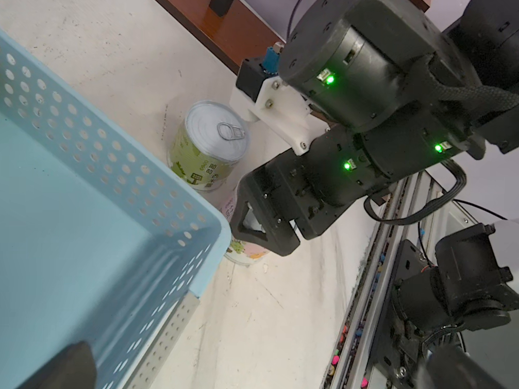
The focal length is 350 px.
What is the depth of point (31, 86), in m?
0.286
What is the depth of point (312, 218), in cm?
26.4
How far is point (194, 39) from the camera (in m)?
0.531
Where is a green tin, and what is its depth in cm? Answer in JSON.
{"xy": [209, 147], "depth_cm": 35.5}
